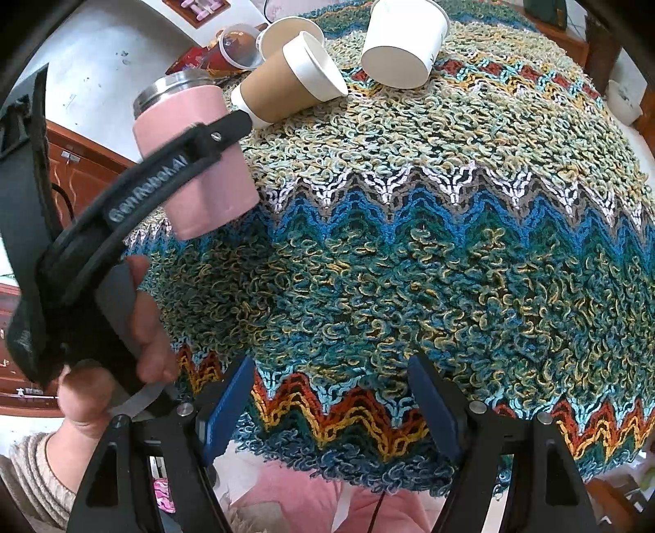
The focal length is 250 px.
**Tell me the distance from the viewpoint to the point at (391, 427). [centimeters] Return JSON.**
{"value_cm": 12.6}

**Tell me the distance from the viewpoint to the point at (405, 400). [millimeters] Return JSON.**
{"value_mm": 127}

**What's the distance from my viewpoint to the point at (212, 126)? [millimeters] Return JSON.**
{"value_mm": 99}

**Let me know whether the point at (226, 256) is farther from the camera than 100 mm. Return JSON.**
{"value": true}

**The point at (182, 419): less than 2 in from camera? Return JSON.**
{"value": false}

